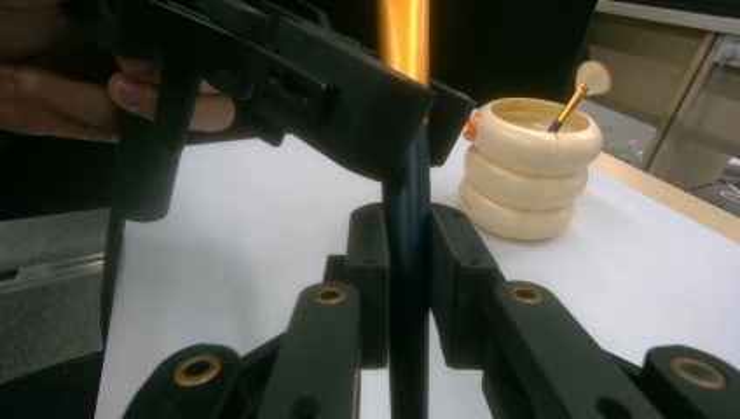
Give the depth of point 274,201 relative to the camera. roughly 36.4 centimetres
How far is the brush located at 405,199 from where the picture was taken? roughly 8.4 centimetres
Of the two, point 555,44 and point 445,93, which one is farther back? point 555,44
Range to point 220,337? roughly 23.7 centimetres
From where this photo was taken, how far away is point 384,107? roughly 6.8 centimetres
Distance of point 402,241 from the lens? roughly 8.5 centimetres
Tell me how far into the scene point 465,247 sits, measured from the camera. roughly 7.5 centimetres
Measure the brush located at 405,199 to point 445,93, straight line. roughly 3.4 centimetres
